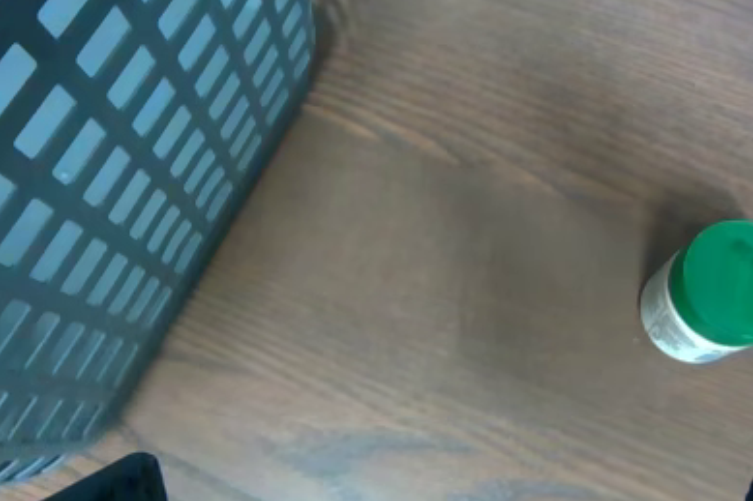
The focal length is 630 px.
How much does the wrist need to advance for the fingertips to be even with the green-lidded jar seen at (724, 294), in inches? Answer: 8.7 in
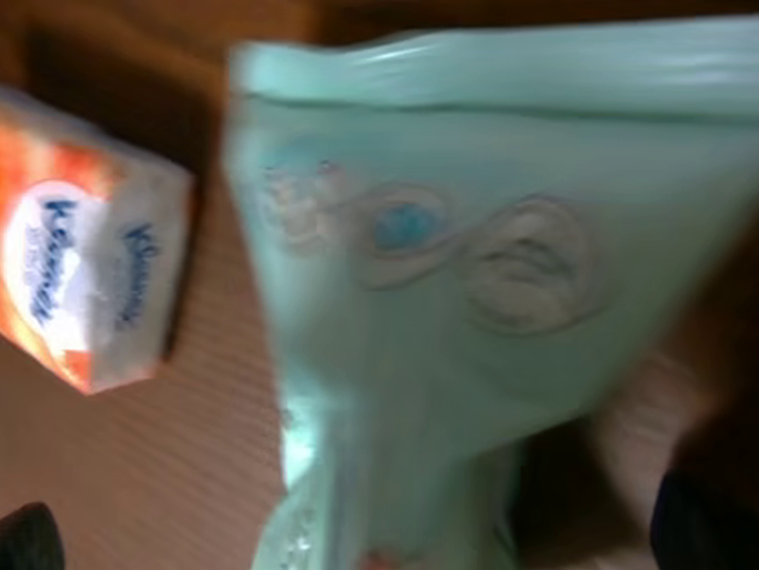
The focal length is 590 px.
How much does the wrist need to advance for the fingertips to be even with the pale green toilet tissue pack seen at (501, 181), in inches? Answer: 0.7 in
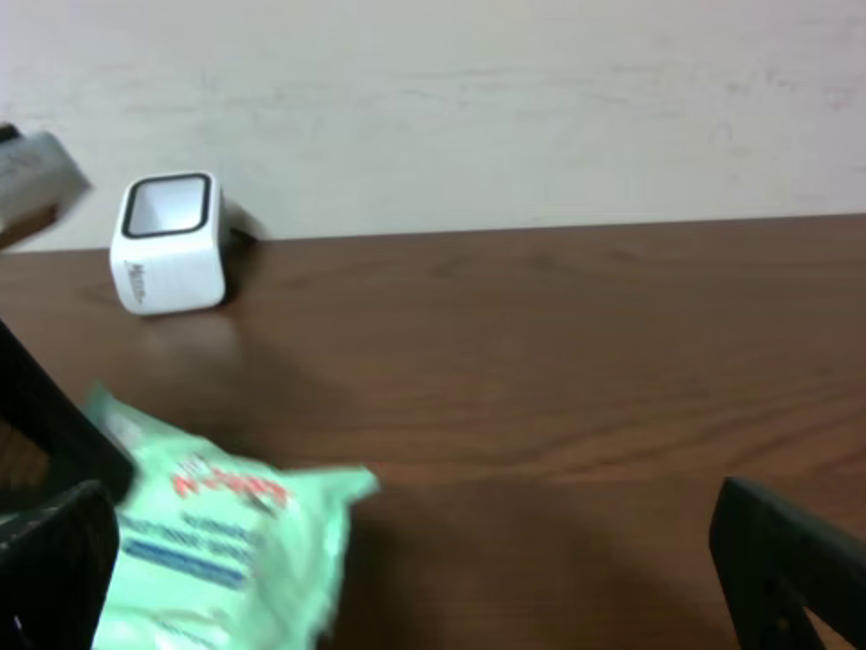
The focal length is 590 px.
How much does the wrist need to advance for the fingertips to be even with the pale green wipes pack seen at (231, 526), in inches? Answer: 3.2 in
